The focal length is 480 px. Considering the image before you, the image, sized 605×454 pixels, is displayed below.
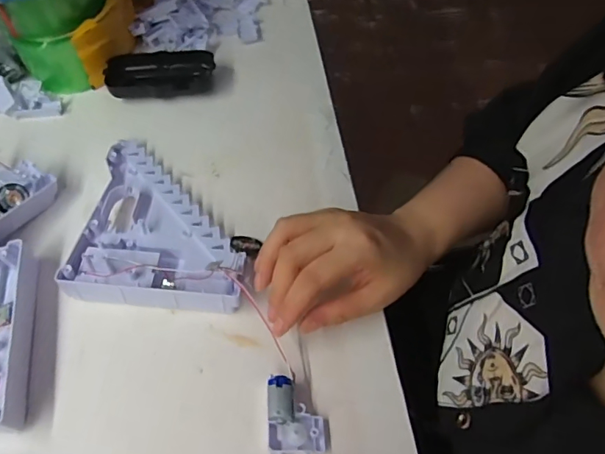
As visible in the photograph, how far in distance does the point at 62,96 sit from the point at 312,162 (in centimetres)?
27.0

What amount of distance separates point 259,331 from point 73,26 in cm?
35.6

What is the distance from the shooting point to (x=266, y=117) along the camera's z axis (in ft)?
1.544

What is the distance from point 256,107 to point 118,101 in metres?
0.141

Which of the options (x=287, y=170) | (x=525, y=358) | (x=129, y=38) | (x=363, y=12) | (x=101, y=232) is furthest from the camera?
(x=363, y=12)

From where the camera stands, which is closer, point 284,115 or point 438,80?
point 284,115

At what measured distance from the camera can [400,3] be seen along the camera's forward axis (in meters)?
1.732

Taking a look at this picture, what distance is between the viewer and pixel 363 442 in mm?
313

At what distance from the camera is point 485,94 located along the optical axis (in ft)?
5.038

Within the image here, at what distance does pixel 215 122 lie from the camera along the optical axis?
1.515 feet

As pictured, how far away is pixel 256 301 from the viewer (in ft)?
1.112

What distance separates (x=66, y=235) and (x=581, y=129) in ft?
1.219

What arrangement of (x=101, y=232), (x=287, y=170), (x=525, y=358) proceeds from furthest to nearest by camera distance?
(x=287, y=170) > (x=101, y=232) > (x=525, y=358)

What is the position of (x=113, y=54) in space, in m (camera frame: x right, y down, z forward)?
(-0.199, -0.182, 0.480)

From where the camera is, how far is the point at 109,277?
0.340 metres

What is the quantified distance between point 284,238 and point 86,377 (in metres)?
0.171

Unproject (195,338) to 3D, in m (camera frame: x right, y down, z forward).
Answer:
(-0.079, 0.081, 0.344)

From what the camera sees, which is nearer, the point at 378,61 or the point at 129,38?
the point at 129,38

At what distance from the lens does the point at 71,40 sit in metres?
0.433

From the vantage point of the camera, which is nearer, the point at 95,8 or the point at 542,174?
the point at 542,174

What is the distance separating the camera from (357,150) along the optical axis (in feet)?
5.026

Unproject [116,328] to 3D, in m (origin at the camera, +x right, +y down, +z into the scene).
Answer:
(-0.139, 0.076, 0.343)

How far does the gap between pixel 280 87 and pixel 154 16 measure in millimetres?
170
